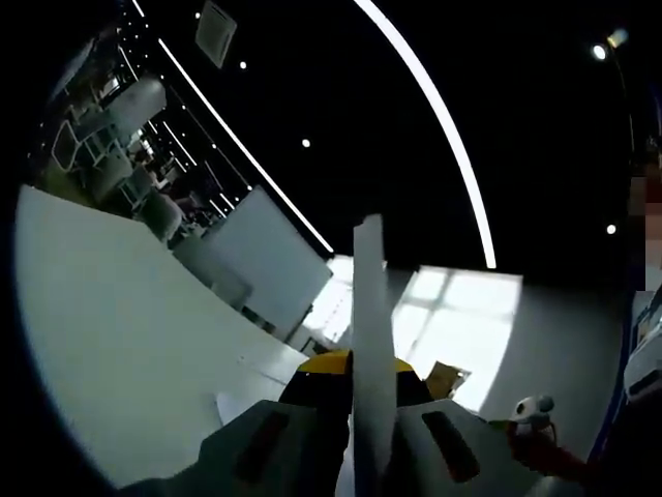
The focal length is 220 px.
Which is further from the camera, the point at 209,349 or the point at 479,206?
the point at 479,206

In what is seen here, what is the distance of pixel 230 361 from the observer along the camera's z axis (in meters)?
0.33

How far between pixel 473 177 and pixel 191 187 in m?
3.21

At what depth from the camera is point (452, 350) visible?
223.3 cm

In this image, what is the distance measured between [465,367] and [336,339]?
208.1 cm

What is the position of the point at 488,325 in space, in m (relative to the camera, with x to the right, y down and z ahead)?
(1.678, 0.926, 2.157)

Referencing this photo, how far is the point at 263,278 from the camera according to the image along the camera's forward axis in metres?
1.29

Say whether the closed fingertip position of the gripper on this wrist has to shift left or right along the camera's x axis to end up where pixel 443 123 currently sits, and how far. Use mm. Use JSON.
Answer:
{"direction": "right", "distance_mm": 733}

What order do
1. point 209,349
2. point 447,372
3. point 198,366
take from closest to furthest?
point 198,366, point 209,349, point 447,372

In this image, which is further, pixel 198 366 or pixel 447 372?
pixel 447 372

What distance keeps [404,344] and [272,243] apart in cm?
225.0

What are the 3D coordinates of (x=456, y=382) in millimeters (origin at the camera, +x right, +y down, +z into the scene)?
(818, 1029, 1313)

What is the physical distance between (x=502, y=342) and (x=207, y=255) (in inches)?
112.07

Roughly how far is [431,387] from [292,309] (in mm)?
1225

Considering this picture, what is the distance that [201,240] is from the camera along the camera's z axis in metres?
0.90

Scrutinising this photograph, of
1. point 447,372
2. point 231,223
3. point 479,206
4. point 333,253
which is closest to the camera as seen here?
point 231,223

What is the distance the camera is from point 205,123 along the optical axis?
3.56 metres

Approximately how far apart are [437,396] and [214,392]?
164.1 cm

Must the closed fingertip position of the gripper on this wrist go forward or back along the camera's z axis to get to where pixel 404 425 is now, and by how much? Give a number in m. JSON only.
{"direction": "back", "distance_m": 0.072}

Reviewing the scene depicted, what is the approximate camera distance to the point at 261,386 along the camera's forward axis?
32.4cm

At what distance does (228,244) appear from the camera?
1101 mm

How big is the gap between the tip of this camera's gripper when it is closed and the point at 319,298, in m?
4.42

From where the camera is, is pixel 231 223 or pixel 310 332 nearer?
pixel 231 223

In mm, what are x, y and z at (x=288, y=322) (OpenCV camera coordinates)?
(-456, 529, 1478)

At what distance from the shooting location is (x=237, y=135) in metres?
3.30

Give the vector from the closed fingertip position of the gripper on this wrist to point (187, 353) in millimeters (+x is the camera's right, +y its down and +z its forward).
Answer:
(-237, 102, 101)

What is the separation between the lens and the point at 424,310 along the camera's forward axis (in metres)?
2.89
